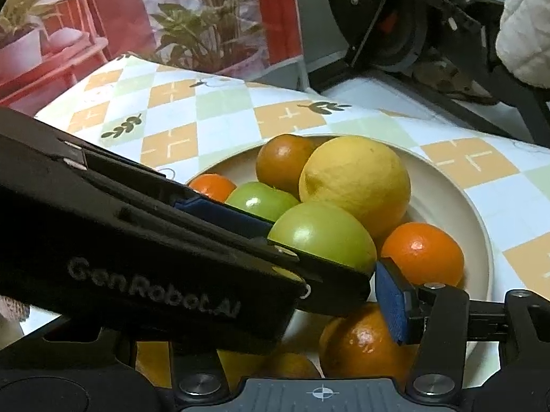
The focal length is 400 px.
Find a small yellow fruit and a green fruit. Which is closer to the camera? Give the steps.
Small yellow fruit: at (352, 172), depth ~ 19.2 cm
Green fruit: at (323, 230), depth ~ 14.2 cm
Comparison: 14.2 < 19.2
Answer: green fruit
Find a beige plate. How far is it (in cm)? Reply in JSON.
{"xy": [438, 203], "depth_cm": 22.3}
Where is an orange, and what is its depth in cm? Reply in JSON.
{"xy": [423, 251], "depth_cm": 18.1}
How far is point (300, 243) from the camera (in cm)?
14.0
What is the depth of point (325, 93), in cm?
130.7
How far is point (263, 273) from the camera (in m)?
0.08
